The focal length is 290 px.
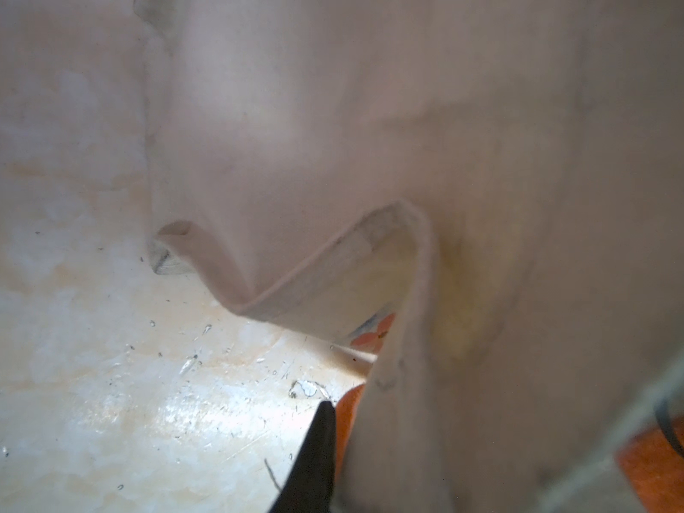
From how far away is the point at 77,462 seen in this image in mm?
169

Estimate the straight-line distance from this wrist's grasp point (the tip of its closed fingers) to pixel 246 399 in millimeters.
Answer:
135

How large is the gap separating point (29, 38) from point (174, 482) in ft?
0.846

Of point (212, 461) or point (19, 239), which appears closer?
point (19, 239)

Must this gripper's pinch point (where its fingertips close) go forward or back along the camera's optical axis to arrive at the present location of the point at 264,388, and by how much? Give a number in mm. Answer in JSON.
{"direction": "forward", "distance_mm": 113}

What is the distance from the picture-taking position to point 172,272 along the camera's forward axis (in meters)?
0.186

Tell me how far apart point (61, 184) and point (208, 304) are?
0.334 ft

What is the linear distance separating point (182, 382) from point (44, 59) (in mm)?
192

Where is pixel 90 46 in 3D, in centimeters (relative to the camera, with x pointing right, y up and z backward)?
(-14.7, 11.5, -16.9)

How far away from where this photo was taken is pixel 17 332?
159 millimetres

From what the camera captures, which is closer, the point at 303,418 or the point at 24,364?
the point at 24,364

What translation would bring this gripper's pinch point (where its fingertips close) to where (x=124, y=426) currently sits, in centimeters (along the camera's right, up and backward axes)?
(-13.4, -4.7, -8.2)

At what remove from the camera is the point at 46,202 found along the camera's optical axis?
0.162 metres

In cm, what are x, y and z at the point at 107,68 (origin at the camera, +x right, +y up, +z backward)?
(-13.9, 10.5, -17.2)

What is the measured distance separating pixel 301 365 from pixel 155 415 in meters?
0.095

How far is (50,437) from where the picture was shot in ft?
0.541

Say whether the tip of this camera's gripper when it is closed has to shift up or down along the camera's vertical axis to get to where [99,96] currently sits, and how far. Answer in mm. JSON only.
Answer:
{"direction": "up", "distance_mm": 138}

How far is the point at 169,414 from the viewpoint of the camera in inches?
7.35

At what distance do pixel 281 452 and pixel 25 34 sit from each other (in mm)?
285

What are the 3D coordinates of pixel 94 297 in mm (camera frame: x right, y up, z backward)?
(-145, -22, -171)

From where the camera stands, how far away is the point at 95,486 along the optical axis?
17.3 centimetres

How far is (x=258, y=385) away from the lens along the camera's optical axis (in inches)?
8.15

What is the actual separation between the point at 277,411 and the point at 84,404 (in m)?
0.114

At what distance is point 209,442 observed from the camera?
0.642ft

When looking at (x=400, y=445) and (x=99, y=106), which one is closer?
(x=400, y=445)
